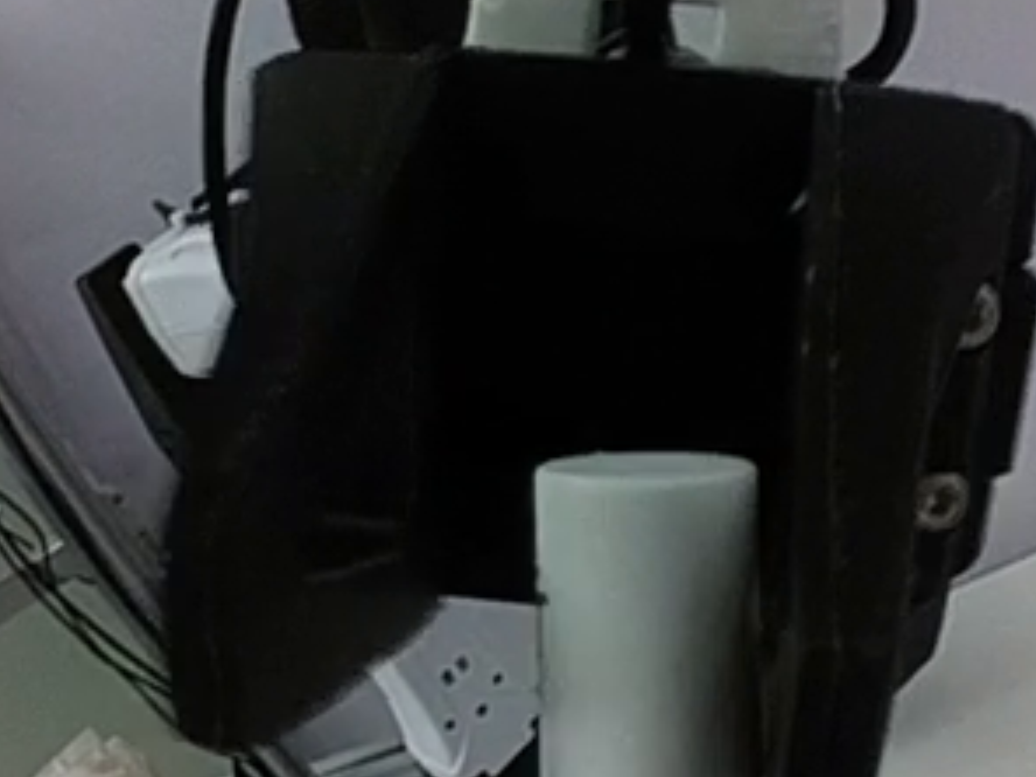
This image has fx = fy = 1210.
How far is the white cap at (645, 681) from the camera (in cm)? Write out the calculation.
Physical span ≈ 1.5 cm
Edges: (545, 685), (755, 678)
Span in pixels = √((755 − 545)² + (685 − 678)²) = 210 px
Distance from the camera = focal length × physical span ÷ span in pixels = 1210 × 1.5 ÷ 210 = 8.6 cm
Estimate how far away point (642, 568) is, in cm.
7.9
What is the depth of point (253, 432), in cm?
8.0
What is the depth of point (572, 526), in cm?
8.1
